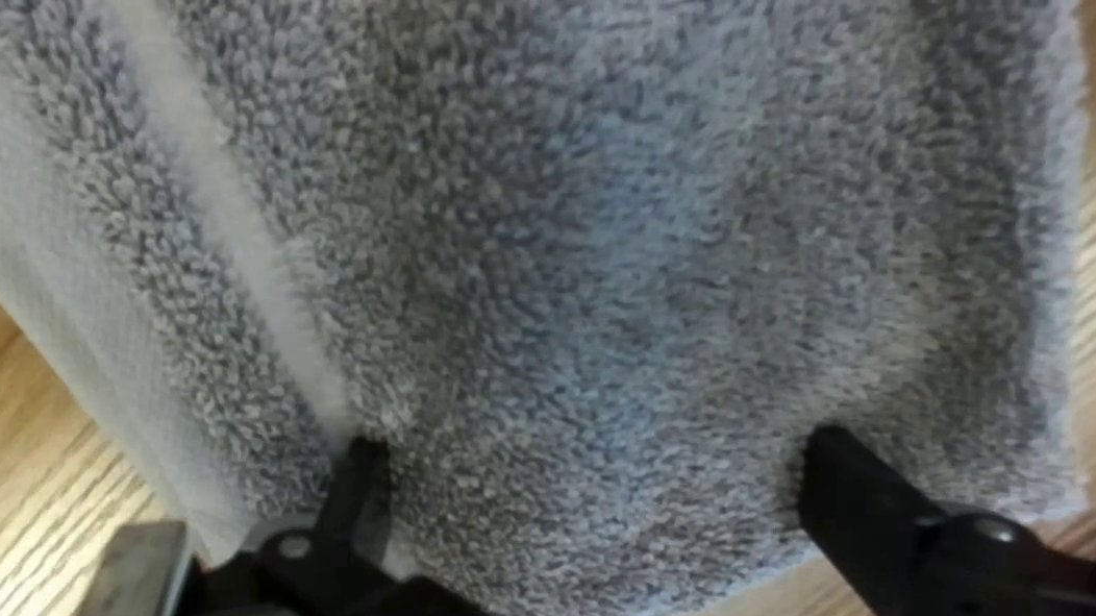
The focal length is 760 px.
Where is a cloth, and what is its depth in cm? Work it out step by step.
Pixel: (588, 240)
Edge pixels: (14, 316), (1072, 316)
Span in pixels = 1072 - 14 = 1058 px
True span: about 20.1 cm
Distance = focal length * true span / span in pixels = 760 * 20.1 / 1058 = 14.4 cm
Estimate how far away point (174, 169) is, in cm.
13.3
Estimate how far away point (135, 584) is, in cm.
10.1
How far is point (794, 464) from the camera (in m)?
0.162
